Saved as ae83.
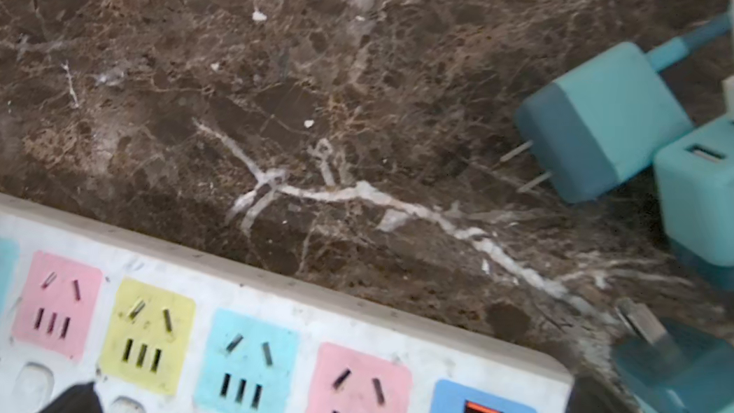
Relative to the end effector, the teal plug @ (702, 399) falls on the right.
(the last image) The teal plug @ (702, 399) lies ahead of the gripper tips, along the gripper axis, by 29 millimetres.
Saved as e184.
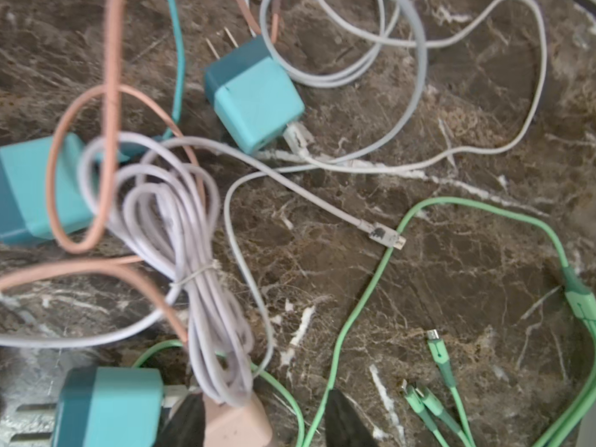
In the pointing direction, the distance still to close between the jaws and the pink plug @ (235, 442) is 20 millimetres.
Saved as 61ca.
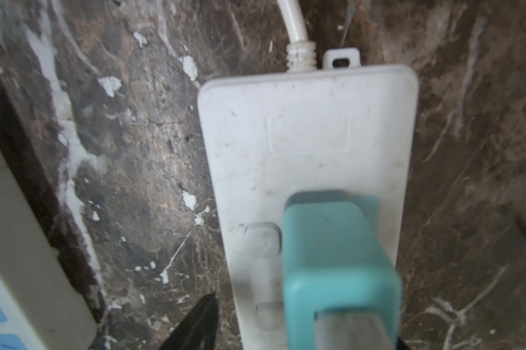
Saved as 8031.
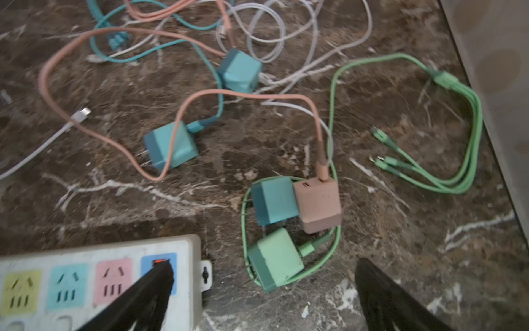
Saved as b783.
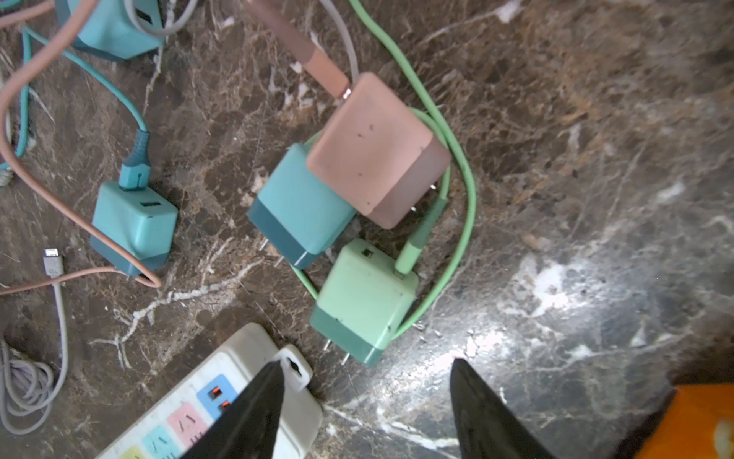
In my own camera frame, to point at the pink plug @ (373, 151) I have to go up.
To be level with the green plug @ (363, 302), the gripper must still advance 30 millimetres.
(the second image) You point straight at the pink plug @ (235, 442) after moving 12 millimetres to the left and 53 millimetres down.
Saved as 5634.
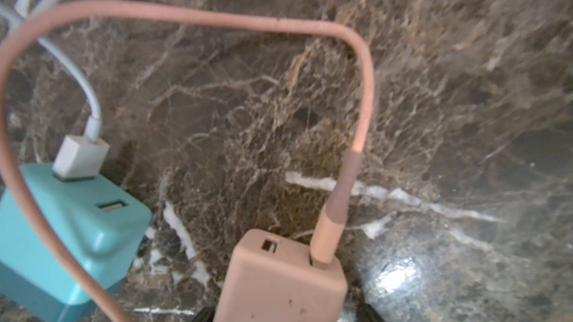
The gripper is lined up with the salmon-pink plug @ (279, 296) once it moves 2 millimetres to the left and 29 millimetres up.
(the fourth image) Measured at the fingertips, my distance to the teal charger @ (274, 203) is 99 millimetres.
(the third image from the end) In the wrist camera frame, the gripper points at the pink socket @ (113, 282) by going down.
